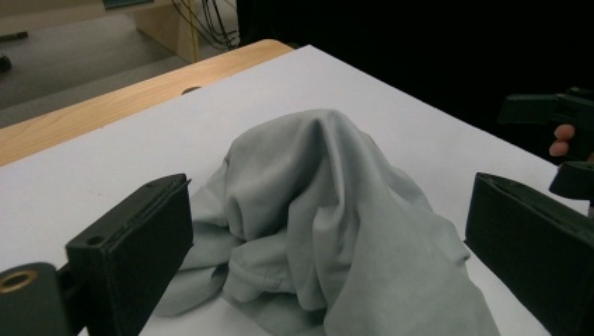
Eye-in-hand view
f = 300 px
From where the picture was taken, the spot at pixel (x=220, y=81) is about 46.5 centimetres away.
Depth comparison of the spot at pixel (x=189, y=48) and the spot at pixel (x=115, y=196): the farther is the spot at pixel (x=189, y=48).
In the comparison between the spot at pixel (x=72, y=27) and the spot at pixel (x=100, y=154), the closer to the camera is the spot at pixel (x=100, y=154).
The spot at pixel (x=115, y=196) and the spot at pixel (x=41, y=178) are 8.0 centimetres apart.
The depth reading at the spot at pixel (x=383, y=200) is 15.4 centimetres.
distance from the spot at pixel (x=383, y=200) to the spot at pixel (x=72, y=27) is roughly 224.4 centimetres
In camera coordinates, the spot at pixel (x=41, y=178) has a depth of 30.3 centimetres.
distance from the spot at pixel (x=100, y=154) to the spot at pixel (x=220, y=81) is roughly 20.3 centimetres
